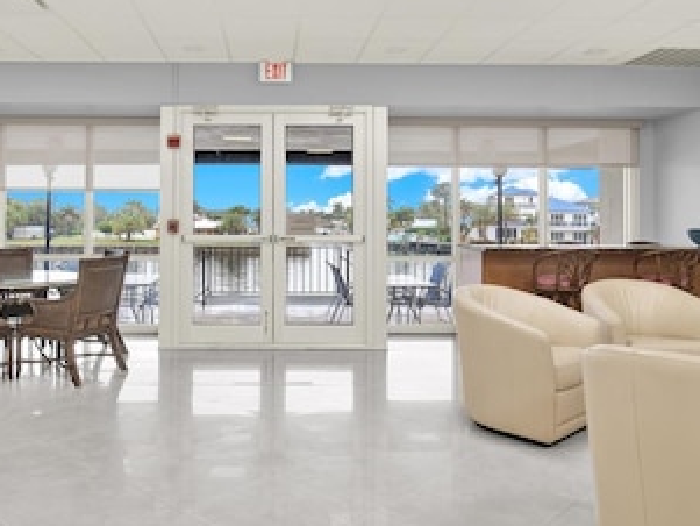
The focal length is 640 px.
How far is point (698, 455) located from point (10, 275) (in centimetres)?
539

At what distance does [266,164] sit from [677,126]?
4.63 metres

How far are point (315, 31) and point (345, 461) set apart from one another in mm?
3480

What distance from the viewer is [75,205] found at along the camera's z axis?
285 inches

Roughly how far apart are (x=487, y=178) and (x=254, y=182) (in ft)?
9.49

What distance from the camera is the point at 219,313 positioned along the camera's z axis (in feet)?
21.7

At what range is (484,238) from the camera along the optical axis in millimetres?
7852

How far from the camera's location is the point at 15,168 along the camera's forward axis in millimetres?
6997

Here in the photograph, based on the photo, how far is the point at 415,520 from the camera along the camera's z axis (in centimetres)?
300

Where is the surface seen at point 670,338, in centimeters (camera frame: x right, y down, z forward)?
(232, 53, 509)

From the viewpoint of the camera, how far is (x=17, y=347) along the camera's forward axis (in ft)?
17.6

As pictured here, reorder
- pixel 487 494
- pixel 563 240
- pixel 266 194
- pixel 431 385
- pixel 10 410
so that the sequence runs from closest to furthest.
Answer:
pixel 487 494, pixel 10 410, pixel 431 385, pixel 266 194, pixel 563 240

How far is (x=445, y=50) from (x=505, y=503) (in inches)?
164

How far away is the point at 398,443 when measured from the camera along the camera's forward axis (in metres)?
3.99

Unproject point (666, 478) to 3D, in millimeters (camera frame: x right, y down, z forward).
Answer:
(1070, 730, 2430)

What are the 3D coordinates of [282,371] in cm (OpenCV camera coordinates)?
(-63, 94, 571)

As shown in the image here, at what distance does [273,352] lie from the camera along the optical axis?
256 inches

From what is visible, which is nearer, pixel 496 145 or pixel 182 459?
pixel 182 459

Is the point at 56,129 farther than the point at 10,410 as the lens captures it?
Yes

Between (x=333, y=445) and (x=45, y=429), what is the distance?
1.83m

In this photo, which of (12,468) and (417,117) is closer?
(12,468)

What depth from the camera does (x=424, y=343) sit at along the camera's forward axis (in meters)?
7.17

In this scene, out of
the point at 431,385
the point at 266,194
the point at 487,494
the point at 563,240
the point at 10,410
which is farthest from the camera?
the point at 563,240
